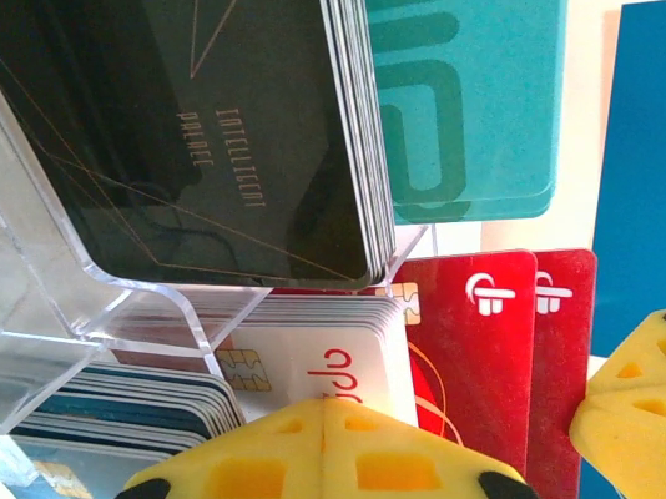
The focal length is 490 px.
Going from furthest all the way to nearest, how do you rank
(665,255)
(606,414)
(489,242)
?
(489,242) > (665,255) > (606,414)

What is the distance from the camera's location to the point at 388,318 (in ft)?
0.257

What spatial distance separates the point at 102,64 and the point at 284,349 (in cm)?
4.9

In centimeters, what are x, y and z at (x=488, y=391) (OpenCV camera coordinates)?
(3.3, 3.0, 10.5)

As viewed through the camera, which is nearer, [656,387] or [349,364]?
[349,364]

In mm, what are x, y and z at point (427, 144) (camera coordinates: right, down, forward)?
(15, -16, 77)

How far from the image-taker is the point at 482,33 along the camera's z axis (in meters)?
0.065

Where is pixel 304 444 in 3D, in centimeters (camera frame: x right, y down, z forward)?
(-0.4, 2.9, 7.2)

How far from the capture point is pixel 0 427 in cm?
7.6

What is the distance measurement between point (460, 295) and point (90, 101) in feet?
0.234

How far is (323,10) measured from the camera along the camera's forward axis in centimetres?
5.0

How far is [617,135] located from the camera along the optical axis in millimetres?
559

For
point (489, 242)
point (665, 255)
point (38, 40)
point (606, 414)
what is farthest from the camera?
point (489, 242)

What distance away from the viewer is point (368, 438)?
0.074 meters

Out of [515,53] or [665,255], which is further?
[665,255]

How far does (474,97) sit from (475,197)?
17mm

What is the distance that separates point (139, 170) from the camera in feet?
0.227

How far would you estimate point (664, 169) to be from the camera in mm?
550

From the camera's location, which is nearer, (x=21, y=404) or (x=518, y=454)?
(x=21, y=404)

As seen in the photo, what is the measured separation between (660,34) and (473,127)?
1.908 feet

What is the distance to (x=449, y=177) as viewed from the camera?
8.0 centimetres

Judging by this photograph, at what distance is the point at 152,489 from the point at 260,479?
0.016m

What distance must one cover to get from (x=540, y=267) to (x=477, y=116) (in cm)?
4.1
